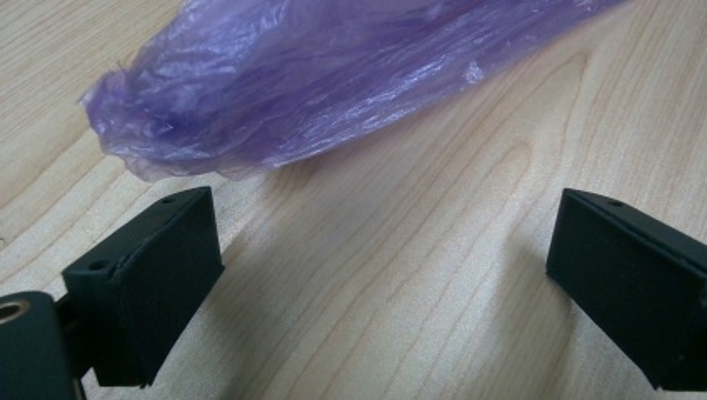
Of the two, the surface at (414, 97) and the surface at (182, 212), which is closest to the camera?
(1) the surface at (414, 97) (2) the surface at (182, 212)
2

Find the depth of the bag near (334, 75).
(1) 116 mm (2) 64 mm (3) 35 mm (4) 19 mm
1

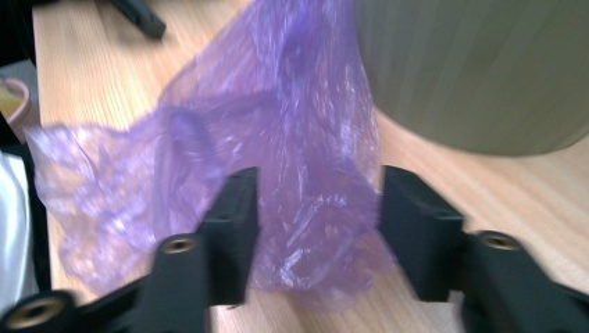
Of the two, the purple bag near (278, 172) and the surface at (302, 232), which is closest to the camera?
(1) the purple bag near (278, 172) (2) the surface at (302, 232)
2

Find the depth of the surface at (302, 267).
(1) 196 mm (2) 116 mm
2

